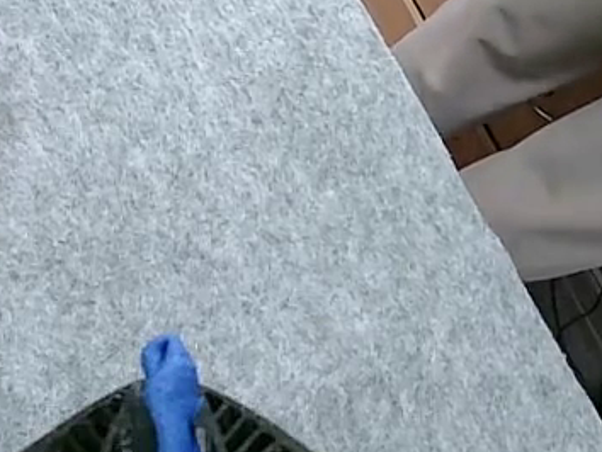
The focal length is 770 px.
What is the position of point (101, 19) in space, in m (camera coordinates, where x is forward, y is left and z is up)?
(0.262, 0.068, 0.070)

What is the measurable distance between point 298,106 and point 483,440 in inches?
6.05

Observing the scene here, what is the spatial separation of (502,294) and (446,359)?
4.3 centimetres

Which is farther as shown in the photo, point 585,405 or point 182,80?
point 585,405

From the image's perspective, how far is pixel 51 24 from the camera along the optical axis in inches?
9.92

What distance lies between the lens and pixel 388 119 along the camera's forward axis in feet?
1.061

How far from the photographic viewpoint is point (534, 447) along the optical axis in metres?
0.335

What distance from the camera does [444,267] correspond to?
0.326 metres

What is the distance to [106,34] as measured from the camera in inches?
10.31

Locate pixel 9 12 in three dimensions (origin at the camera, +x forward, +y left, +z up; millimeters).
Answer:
(245, 93, 69)

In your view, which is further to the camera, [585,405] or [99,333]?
[585,405]

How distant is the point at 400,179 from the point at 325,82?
4.9cm

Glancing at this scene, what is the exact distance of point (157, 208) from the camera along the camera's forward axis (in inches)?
10.18

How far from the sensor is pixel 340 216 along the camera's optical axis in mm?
301

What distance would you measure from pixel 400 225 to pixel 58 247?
140mm

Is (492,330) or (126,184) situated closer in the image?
(126,184)

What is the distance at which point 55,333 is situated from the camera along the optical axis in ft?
0.757

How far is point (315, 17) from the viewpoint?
31.3 centimetres

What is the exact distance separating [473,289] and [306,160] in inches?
3.68

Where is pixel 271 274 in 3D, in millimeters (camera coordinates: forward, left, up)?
(279, 11, -17)

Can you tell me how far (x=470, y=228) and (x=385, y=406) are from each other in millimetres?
88
